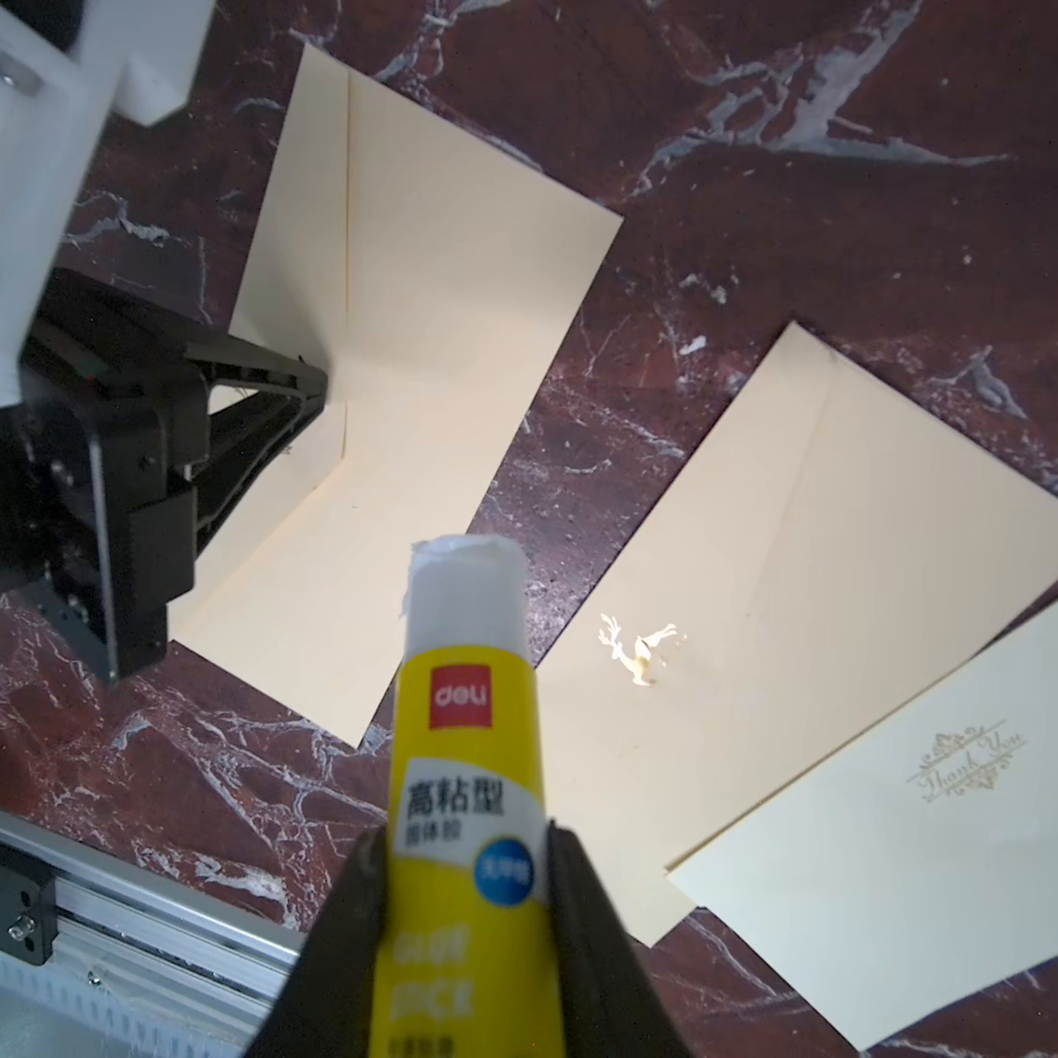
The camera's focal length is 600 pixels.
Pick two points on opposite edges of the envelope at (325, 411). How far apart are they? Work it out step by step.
Actual size ≈ 22.2 cm
Edge pixels: (203, 655), (466, 132)
Apparent size = √((466 − 203)² + (655 − 132)²) = 585 px
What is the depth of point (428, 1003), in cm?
6.4
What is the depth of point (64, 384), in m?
0.109
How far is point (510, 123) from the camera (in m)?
0.180
